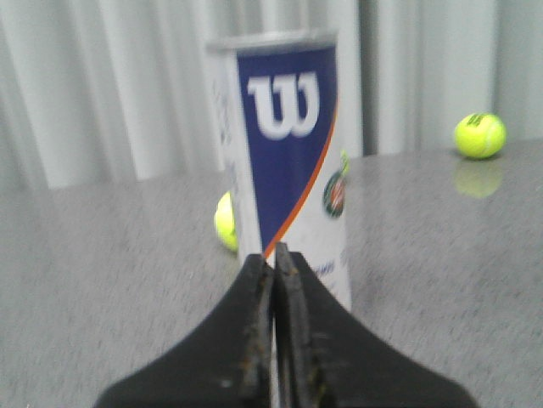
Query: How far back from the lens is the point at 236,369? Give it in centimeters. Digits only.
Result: 6.3
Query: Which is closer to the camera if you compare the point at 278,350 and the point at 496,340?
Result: point at 278,350
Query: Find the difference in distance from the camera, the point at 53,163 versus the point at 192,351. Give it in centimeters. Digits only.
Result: 59.8
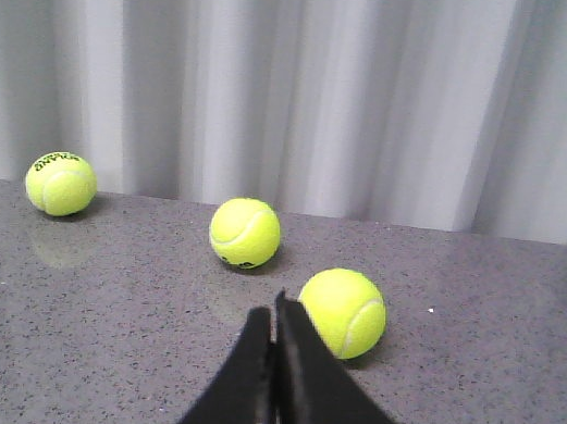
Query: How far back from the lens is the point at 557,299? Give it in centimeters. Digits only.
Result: 53.4
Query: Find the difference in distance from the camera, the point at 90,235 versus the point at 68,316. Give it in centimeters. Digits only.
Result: 11.7
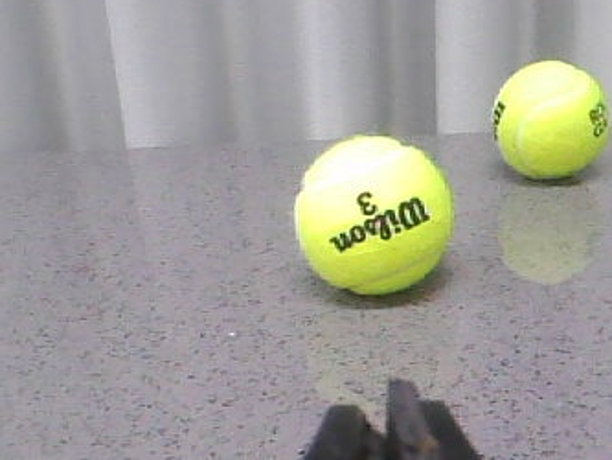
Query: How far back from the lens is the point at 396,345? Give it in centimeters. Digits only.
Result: 34.8
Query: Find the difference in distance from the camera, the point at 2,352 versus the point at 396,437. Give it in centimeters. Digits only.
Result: 26.5
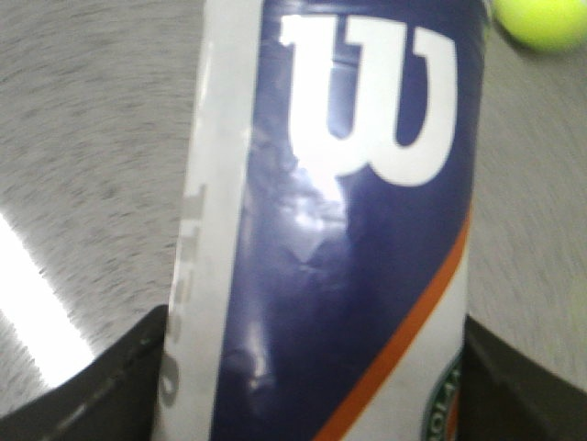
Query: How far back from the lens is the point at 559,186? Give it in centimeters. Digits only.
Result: 30.5
